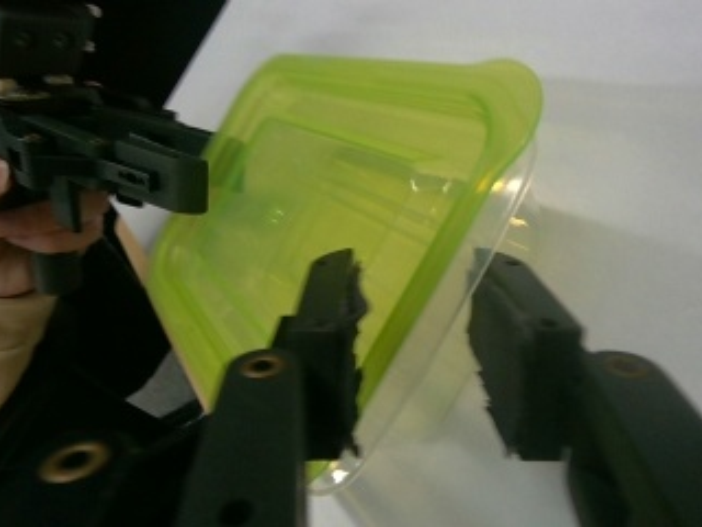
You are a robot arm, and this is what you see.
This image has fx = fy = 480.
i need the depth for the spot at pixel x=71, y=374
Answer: Roughly 421 mm from the viewpoint.
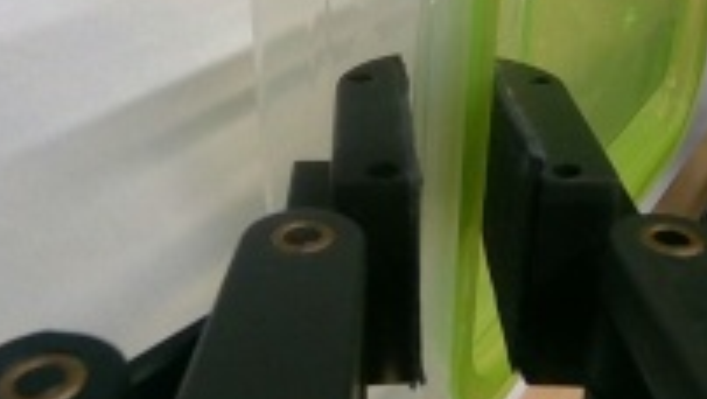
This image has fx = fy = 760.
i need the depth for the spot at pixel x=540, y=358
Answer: Roughly 89 mm from the viewpoint.
